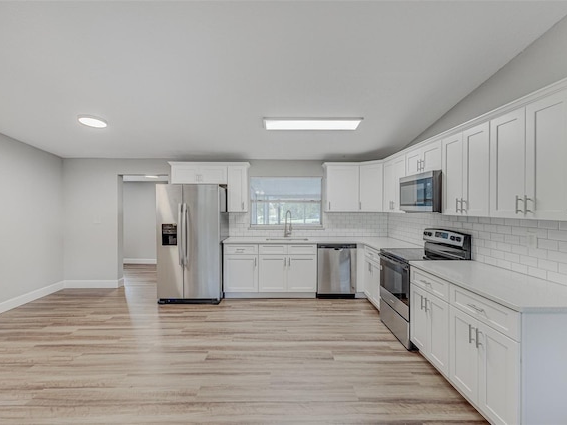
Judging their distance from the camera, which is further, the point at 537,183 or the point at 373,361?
the point at 373,361

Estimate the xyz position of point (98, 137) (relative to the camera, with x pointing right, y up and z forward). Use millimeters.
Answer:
(-2718, 1103, 4290)

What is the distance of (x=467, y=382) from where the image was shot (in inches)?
84.3

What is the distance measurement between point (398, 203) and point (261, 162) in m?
2.48

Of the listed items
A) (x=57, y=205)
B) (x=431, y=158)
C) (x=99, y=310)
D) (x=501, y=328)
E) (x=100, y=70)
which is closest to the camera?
(x=501, y=328)

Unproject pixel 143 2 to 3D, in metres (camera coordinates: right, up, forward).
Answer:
(-0.96, 1.44, 2.00)

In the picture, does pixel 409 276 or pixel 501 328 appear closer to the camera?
pixel 501 328

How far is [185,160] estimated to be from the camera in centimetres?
524

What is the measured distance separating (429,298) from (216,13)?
115 inches

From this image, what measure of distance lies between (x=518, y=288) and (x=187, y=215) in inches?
156

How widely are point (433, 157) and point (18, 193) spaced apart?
562 centimetres

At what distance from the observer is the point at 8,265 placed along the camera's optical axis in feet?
13.5

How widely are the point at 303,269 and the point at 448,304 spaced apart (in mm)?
2585

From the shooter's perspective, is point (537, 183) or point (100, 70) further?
point (100, 70)

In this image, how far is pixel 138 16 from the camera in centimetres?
211

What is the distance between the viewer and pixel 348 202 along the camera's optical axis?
197 inches

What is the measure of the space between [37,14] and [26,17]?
0.33 feet

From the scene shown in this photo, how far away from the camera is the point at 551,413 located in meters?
1.69

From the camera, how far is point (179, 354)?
9.67 ft

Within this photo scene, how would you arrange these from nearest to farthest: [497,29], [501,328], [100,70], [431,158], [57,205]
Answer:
[501,328]
[497,29]
[100,70]
[431,158]
[57,205]

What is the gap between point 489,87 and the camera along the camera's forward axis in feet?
9.53

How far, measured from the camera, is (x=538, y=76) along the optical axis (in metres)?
2.38

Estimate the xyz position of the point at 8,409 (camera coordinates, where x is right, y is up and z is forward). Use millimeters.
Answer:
(-2038, -1461, 2160)
